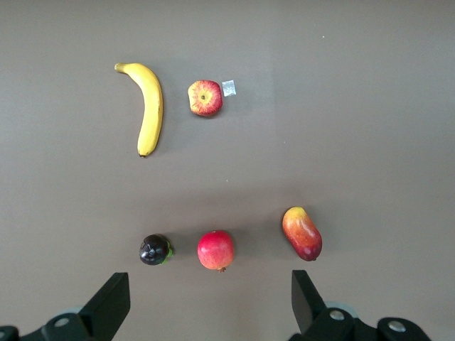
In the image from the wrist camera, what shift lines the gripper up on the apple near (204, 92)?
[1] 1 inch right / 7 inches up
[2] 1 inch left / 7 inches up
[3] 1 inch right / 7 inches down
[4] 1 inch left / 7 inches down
2
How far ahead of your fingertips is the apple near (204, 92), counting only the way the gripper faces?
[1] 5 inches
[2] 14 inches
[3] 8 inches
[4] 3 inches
2
